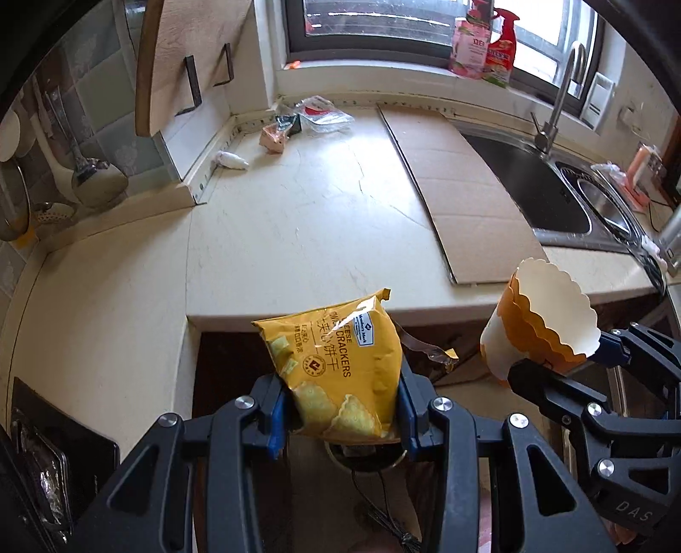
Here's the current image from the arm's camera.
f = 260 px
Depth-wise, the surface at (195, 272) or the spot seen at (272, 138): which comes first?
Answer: The surface at (195, 272).
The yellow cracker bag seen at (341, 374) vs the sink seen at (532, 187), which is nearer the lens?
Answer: The yellow cracker bag.
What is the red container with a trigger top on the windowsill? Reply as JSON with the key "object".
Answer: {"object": "spray bottle"}
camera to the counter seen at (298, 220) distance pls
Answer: Approximately 31.7cm.
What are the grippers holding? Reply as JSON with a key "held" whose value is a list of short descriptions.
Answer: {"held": ["yellow bag of crackers", "orange and white scalloped paper cups"]}
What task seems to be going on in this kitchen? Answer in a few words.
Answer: Handling snack packaging and paper cups
